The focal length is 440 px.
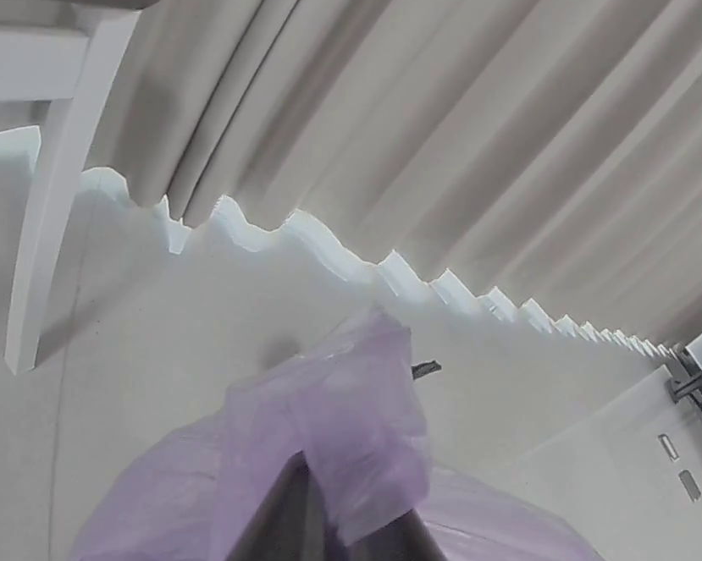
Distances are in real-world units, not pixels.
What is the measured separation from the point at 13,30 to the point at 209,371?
0.506 meters

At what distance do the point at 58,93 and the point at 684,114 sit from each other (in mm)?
1177

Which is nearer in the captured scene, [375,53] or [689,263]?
[375,53]

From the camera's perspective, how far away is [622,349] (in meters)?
1.767

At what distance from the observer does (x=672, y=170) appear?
3.229 ft

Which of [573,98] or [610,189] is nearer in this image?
[573,98]

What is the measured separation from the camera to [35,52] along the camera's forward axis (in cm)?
18.6

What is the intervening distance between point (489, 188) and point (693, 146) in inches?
24.48

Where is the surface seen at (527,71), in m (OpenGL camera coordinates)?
(0.299, 0.339, -0.653)

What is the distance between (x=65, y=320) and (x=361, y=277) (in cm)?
61.0

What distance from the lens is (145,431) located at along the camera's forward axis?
486 millimetres

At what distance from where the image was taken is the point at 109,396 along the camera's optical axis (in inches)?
19.02

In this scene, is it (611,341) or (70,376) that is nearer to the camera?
(70,376)

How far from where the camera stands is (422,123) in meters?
0.742

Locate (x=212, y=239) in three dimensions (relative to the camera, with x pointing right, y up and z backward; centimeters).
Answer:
(-24.9, 7.2, -76.4)

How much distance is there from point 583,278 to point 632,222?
0.735 feet

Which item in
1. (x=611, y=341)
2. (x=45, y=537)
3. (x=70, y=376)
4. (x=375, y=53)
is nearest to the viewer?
(x=45, y=537)

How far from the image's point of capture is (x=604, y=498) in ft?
3.103

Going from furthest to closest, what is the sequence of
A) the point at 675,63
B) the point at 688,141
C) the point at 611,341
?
the point at 611,341 > the point at 688,141 > the point at 675,63

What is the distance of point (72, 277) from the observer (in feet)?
1.792

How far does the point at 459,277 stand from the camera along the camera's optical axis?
3.697 feet

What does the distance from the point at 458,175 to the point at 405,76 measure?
207mm

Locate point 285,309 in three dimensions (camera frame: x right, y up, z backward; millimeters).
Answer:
(-115, -52, -776)
